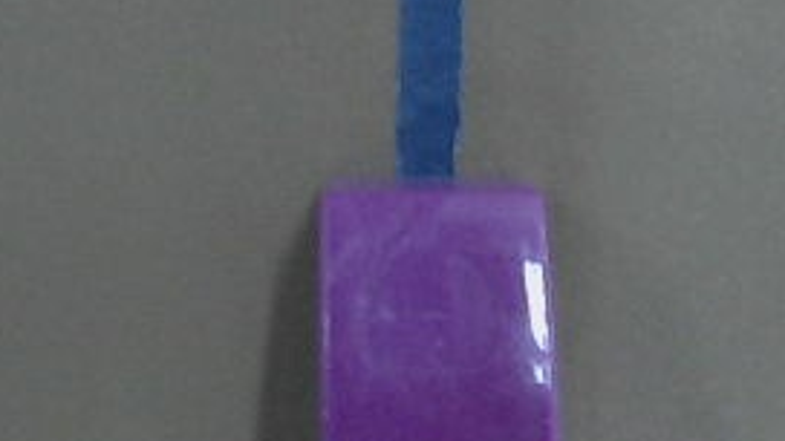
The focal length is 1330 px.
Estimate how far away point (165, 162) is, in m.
0.204
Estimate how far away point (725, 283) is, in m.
0.204
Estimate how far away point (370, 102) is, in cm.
20.4
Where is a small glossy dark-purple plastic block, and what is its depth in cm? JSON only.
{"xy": [437, 269], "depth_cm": 18.5}
